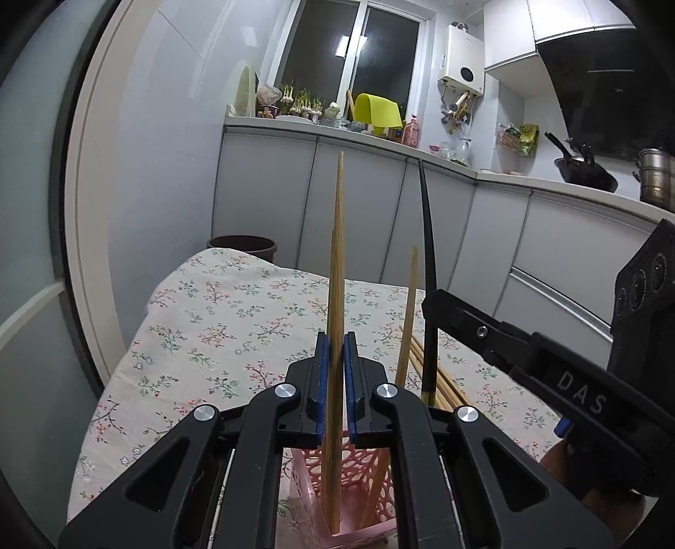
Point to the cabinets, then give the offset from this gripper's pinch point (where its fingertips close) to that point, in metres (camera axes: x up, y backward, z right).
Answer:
[359, 211], offset (0.314, -0.966, 0.092)

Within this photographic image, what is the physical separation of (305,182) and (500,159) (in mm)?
1256

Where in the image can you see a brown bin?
(243, 246)

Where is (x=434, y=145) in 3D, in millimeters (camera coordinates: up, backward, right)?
(891, -1522, 655)

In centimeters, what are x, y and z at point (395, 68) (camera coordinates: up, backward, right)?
(152.6, -141.7, 42.5)

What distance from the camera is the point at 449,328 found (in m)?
0.117

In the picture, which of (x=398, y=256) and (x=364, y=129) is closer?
(x=398, y=256)

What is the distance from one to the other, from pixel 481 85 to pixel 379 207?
1.305 metres

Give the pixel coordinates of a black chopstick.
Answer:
[427, 253]

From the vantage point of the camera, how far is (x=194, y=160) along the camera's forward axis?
2.272 feet

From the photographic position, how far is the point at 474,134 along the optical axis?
142.7cm

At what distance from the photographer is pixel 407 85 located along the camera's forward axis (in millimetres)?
1480

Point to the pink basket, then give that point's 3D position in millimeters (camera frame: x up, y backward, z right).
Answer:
(367,474), at (-165, -170, 25)

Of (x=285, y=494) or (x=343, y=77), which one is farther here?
(x=343, y=77)

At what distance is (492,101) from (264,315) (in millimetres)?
1844

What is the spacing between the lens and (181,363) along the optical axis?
271 millimetres

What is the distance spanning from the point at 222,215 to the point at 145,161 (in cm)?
60.3

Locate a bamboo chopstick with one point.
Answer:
(338, 262)

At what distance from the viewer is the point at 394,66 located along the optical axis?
1.410 m

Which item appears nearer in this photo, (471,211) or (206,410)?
(206,410)

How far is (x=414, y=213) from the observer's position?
1.133 metres

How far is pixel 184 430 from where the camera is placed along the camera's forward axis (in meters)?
0.055
